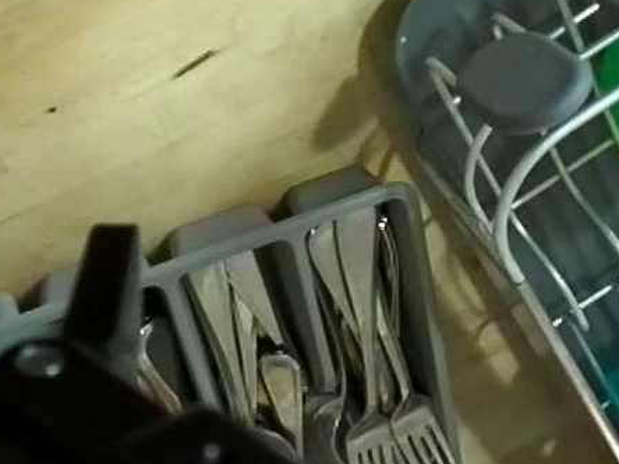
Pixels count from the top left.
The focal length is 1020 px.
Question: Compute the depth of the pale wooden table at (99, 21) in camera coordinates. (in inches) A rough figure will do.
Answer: 17 inches

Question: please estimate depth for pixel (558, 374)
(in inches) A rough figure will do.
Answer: 25 inches

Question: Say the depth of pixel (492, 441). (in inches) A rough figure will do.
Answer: 26 inches

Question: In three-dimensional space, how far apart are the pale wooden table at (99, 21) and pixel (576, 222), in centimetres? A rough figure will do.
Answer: 25 centimetres

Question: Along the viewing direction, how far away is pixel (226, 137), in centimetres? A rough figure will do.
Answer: 47 centimetres

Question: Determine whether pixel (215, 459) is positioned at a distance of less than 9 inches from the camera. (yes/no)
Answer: Yes

